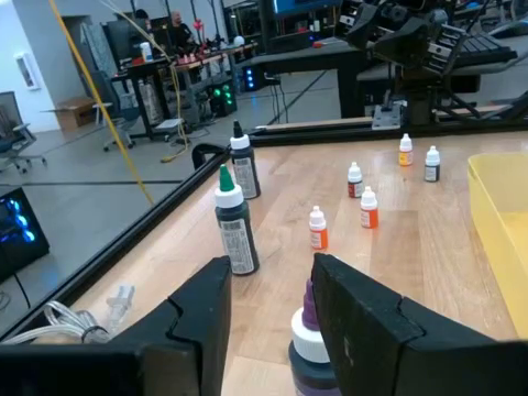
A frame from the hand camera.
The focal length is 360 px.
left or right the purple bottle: Right
